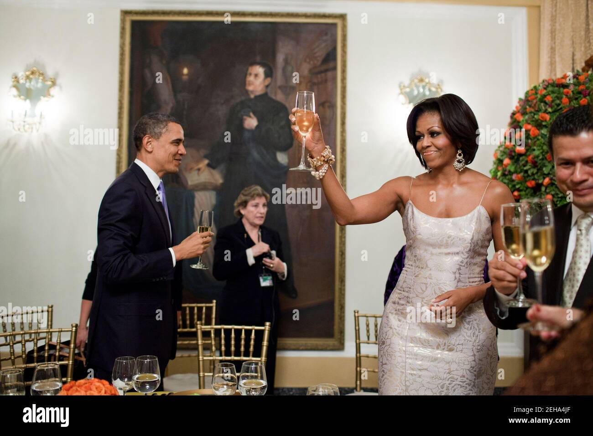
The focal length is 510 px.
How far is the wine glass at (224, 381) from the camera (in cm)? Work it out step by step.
Edges: (224, 362), (224, 395)
Physical span ≈ 11.4 cm
Span in the image = 395 - 362 = 33 px
Distance = focal length · physical span / span in the image = 510 · 11.4 / 33 = 176.2 cm
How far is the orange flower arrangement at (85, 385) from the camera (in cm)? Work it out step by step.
Edges: (58, 393), (118, 393)
Physical span ≈ 17.6 cm
Span in the image = 118 - 58 = 60 px
Distance = focal length · physical span / span in the image = 510 · 17.6 / 60 = 149.6 cm
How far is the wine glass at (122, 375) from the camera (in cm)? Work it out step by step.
Edges: (125, 356), (120, 395)
Physical span ≈ 13.3 cm
Span in the image = √((125 - 120)² + (395 - 356)²) = 39 px
Distance = focal length · physical span / span in the image = 510 · 13.3 / 39 = 173.9 cm
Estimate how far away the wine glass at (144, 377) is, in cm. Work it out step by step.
Edges: (146, 355), (146, 394)
Physical span ≈ 13.5 cm
Span in the image = 394 - 355 = 39 px
Distance = focal length · physical span / span in the image = 510 · 13.5 / 39 = 176.5 cm
